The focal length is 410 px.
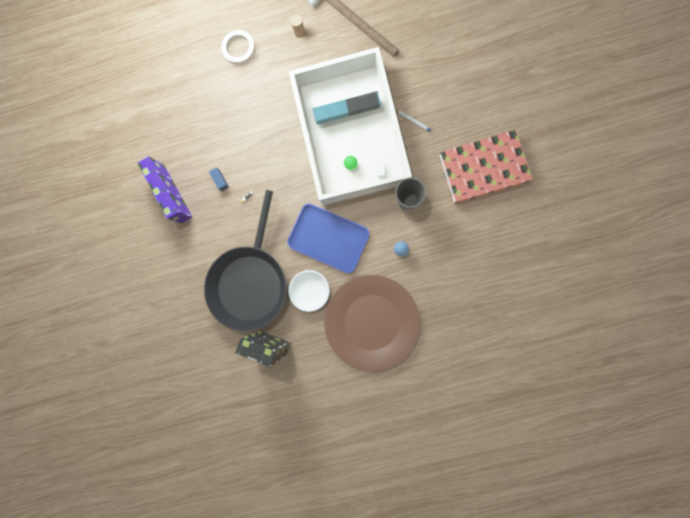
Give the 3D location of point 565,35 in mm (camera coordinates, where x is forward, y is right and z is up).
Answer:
(1188, 637, 645)

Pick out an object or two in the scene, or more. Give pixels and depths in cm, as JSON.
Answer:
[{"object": "box", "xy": [347, 107], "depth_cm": 116.9}, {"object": "book", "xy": [485, 167], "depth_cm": 114.6}, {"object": "cylinder", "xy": [297, 26], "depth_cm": 119.8}, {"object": "pan", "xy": [246, 283], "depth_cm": 120.5}]

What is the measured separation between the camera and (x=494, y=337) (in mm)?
1141

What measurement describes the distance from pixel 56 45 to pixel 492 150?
1399 millimetres

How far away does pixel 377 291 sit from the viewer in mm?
1169

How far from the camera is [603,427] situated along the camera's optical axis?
1.10 m

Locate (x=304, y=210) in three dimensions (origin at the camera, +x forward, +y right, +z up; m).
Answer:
(1.208, -0.120, 0.143)

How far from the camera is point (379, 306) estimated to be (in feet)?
3.83

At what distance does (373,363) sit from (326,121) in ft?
2.33

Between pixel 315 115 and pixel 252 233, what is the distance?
38.8cm

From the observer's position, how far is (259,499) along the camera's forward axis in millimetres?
1159

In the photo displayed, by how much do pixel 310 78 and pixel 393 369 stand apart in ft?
2.87

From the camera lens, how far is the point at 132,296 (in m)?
1.23

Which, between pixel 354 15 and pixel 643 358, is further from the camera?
pixel 354 15

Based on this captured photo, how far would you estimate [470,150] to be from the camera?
45.39 inches

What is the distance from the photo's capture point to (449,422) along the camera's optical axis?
113.3 centimetres

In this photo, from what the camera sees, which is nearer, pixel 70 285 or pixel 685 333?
pixel 685 333
